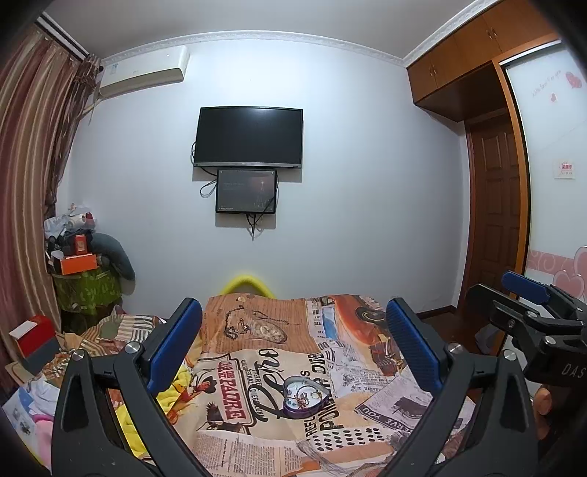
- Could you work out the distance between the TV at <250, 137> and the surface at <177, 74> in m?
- Approximately 0.87 m.
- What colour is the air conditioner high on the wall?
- The air conditioner is white.
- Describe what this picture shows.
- A bedroom with a bed covered in a printed spread, dark screens mounted on a pale wall, curtains on the left, a brown wooden door on the right, and black and blue gripper fingers in the foreground.
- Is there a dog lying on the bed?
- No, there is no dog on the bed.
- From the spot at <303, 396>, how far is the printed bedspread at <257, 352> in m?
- Approximately 0.23 m.
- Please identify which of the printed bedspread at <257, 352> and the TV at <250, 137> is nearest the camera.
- The printed bedspread.
